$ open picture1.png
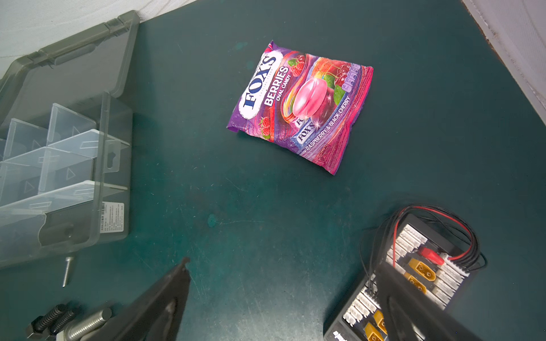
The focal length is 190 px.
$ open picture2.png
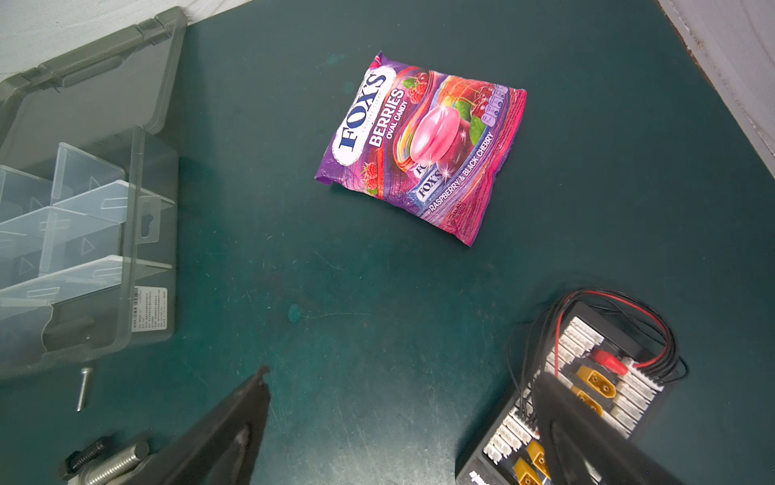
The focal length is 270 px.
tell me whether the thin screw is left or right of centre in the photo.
left

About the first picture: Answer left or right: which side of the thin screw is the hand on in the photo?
right

